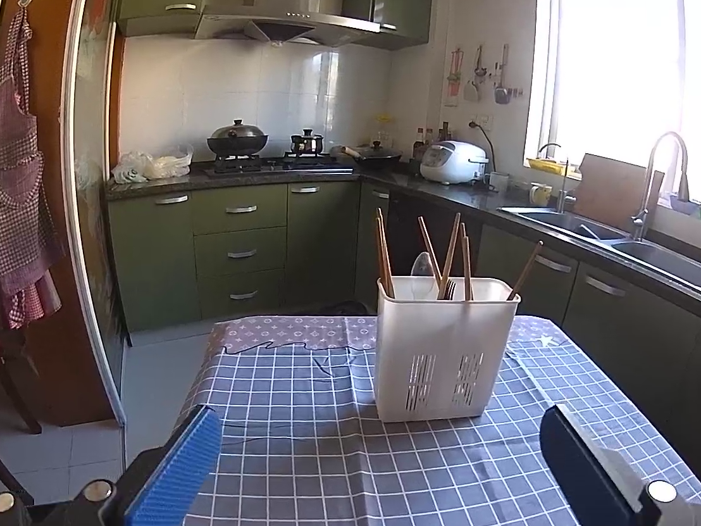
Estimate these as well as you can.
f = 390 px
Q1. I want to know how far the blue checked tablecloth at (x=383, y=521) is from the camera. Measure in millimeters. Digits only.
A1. 313

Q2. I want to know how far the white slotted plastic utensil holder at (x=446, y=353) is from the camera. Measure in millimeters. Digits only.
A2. 400

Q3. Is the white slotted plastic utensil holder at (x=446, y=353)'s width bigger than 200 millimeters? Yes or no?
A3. No

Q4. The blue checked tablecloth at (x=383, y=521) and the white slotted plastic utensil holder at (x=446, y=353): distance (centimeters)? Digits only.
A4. 18.2

